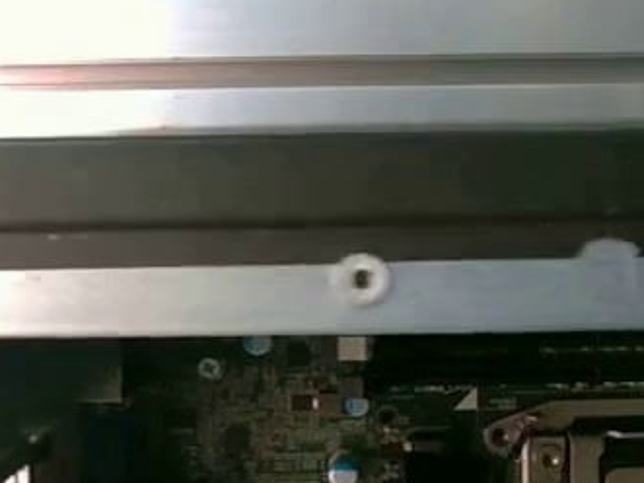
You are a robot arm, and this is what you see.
What's the range from the camera to the point at column 419, row 82, in inches? Format: JSON
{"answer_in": 9.6}
What's the z-distance of the point at column 234, row 51 from the camera, in inches? Format: JSON
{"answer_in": 9.8}
the point at column 536, row 443 further from lens than the point at column 137, row 22
Format: JSON
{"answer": false}
